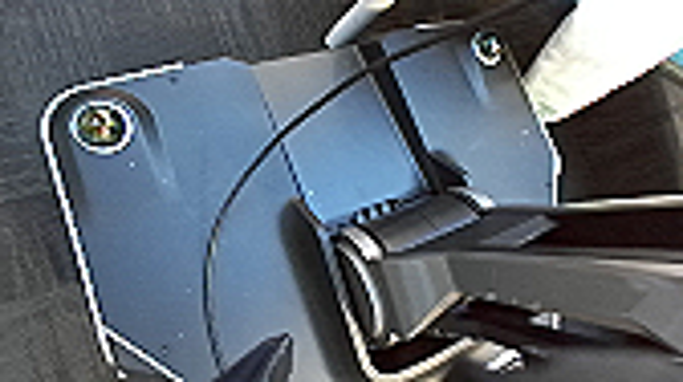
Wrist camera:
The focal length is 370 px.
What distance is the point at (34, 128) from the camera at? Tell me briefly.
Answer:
Maybe 56.1 centimetres.
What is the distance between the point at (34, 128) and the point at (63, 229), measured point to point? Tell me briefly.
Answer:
Close to 16.3 centimetres.
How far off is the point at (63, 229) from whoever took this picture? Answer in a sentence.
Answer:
I'd say 56.9 centimetres.
